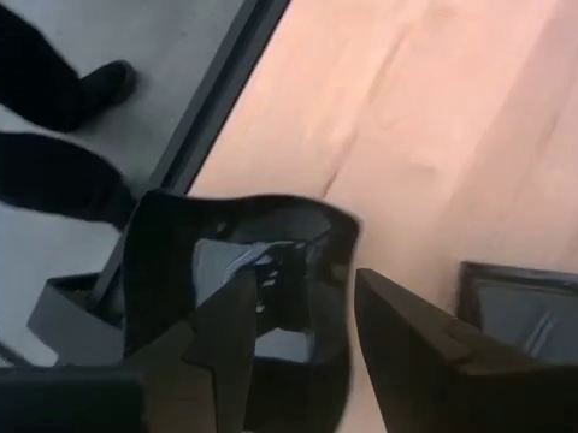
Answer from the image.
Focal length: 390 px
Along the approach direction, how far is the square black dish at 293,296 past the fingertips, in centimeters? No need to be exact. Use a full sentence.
Only counting the approach direction, the square black dish at 293,296 is forward of the fingertip plane by 3 centimeters.
